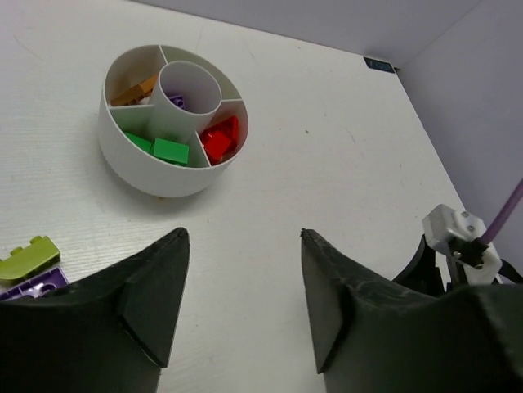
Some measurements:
From the image, the width of the green brick at <172, 151> is estimated at 2.0 cm.
Based on the photo, the length of the green brick at <172, 151> is estimated at 3.3 cm.
From where the picture was taken, the purple brick at <51, 280> is about 27.1 cm away.
